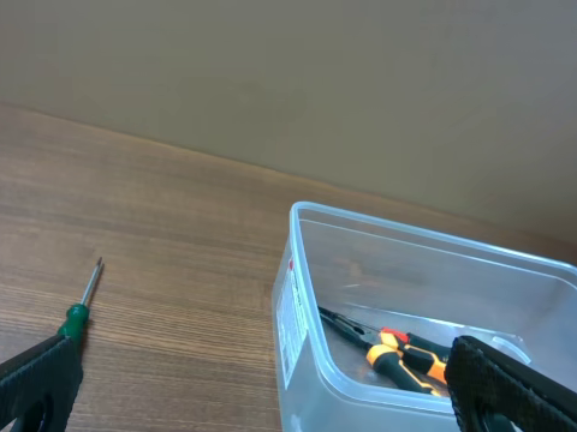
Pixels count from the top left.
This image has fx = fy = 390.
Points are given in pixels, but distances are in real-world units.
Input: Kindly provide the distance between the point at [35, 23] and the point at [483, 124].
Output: About 0.658 meters
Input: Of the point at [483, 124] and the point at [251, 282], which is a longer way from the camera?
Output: The point at [483, 124]
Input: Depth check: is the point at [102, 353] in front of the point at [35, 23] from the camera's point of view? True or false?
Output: True
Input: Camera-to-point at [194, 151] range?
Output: About 0.594 meters
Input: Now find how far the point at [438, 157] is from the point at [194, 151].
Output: About 0.391 meters
